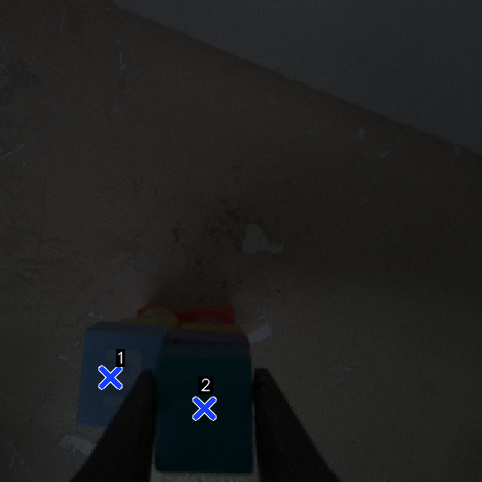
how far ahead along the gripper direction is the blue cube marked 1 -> Roughly 5 mm
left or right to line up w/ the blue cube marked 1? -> Left
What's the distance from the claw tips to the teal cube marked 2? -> Roughly 10 mm
